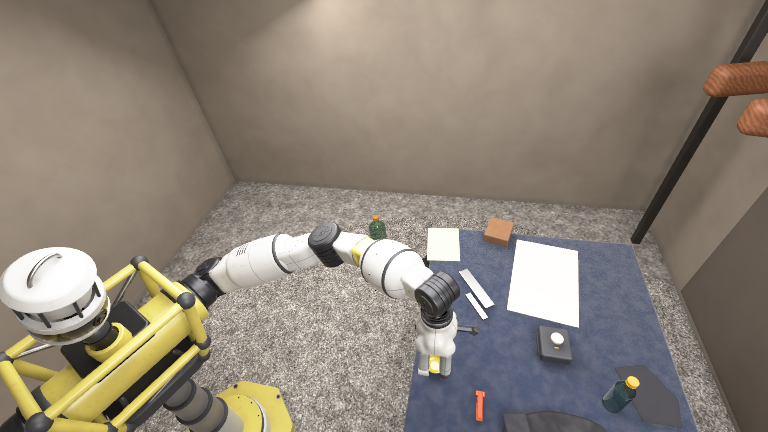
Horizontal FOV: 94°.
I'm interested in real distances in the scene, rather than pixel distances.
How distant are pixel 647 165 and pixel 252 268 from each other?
275.5cm

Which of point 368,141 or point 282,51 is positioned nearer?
point 282,51

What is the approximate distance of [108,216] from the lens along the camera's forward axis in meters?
2.36

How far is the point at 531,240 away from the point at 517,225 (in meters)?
1.10

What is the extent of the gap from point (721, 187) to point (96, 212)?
3713 millimetres

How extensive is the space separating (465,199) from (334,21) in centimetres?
171.6

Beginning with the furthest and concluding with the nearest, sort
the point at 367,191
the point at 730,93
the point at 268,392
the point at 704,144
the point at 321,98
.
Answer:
the point at 367,191 > the point at 321,98 > the point at 704,144 > the point at 268,392 > the point at 730,93

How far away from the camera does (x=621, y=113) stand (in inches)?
93.35

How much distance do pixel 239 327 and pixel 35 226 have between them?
124.5cm

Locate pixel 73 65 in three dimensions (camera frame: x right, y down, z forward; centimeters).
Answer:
(-179.5, -87.0, 208.0)

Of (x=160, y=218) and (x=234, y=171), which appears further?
(x=234, y=171)

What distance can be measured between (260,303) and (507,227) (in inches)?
69.01

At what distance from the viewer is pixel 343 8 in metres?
2.29

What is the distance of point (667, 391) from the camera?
4.110 feet

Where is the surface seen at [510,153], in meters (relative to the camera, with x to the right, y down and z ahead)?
(0.967, -0.478, 2.751)

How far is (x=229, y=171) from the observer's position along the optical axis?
353.0cm

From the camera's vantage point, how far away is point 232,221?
3193 millimetres

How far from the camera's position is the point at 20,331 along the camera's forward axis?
1.94m

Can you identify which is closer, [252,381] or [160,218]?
[252,381]

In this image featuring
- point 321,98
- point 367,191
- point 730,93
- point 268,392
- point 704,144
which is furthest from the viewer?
point 367,191

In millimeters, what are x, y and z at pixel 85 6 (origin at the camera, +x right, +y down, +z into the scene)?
(-1756, -1232, 2116)

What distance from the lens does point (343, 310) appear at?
2.44 metres

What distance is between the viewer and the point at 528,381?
1325mm
